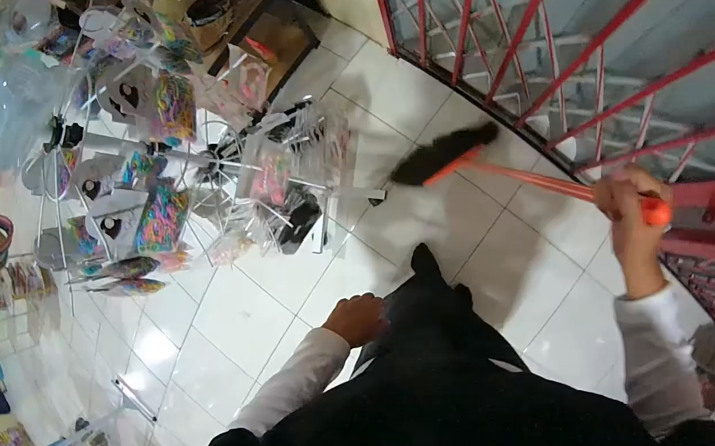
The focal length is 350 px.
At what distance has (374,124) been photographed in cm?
124.5

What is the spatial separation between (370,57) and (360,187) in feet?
1.651

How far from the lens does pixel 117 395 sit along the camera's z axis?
5.059ft

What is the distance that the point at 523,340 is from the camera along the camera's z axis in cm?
111.3

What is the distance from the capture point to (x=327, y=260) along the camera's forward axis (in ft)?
4.221

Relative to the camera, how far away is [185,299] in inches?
56.47

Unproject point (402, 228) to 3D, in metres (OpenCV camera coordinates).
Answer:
(0.156, 0.021, 1.211)

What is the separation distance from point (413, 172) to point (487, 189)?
26.1 cm

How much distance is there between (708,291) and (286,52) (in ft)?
6.461

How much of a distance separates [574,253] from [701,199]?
0.608 m

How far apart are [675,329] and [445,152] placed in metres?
1.006

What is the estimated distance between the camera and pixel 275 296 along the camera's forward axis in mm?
1336

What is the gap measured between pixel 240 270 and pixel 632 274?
1.314m

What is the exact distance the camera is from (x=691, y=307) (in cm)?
94.9

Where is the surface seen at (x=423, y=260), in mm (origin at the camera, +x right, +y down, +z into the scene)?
(231, 133, 1221)

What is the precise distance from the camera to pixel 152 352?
1526 mm

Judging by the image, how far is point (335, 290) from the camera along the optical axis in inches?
50.43

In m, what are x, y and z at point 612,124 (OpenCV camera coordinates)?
(0.754, -0.315, 0.824)
